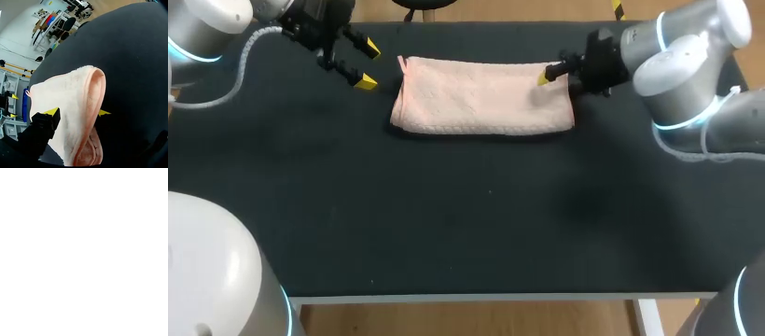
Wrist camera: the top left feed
point x=53, y=38 vs point x=20, y=49 farther - point x=53, y=38
point x=67, y=70 distance from viewpoint - 19.8 cm
point x=60, y=67 depth from viewpoint - 22.9 cm
point x=47, y=117 depth estimate - 6.7 cm
